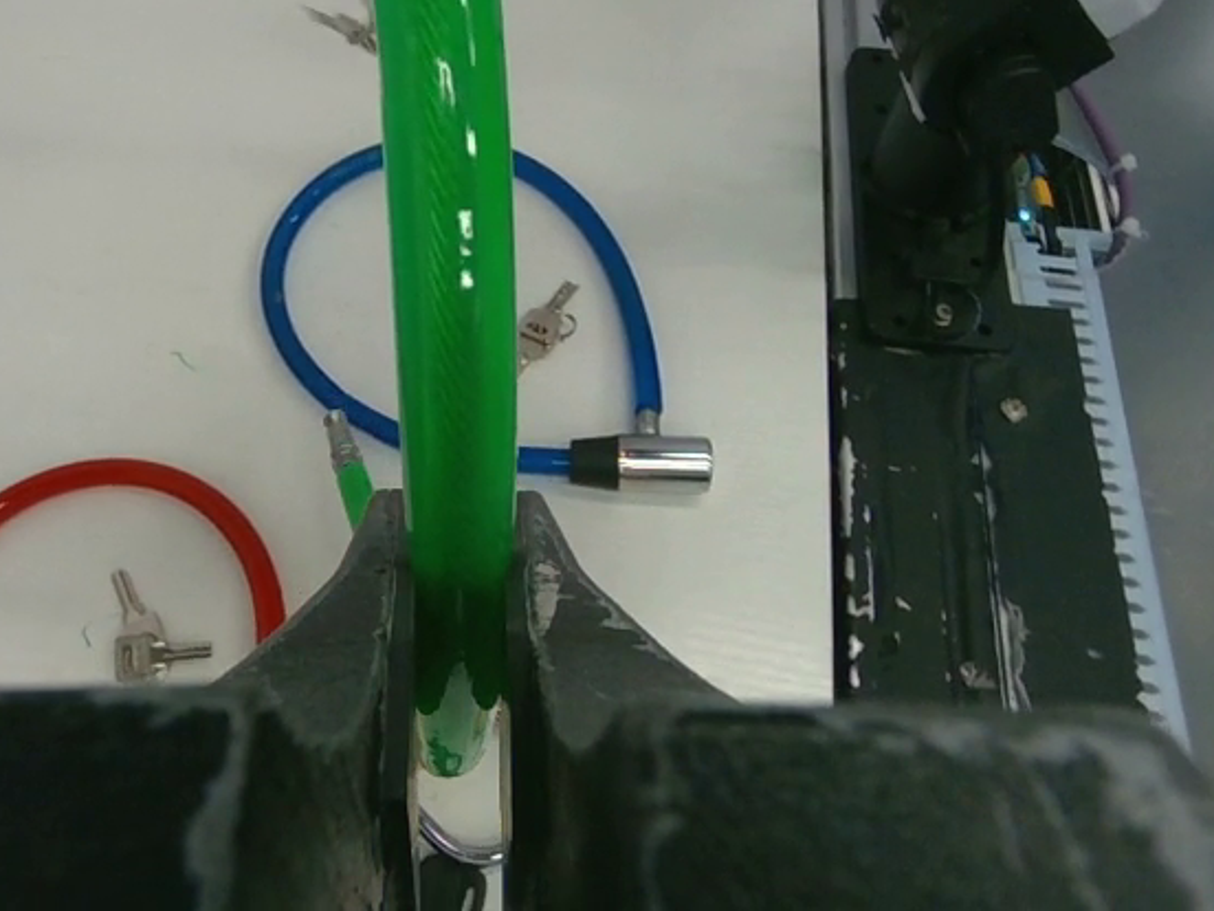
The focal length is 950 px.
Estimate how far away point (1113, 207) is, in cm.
48.8
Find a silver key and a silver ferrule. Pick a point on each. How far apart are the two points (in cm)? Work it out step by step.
Silver key: at (144, 652), depth ≈ 38.9 cm
Silver ferrule: at (667, 465), depth ≈ 40.7 cm
Offset across the image ≈ 23.1 cm
Depth offset = 40.7 − 38.9 = 1.8 cm
Distance = √(offset across the image² + depth offset²) = √(23.1² + 1.8²) = 23.2 cm
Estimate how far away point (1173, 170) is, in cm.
50.1
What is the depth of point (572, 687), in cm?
7.4
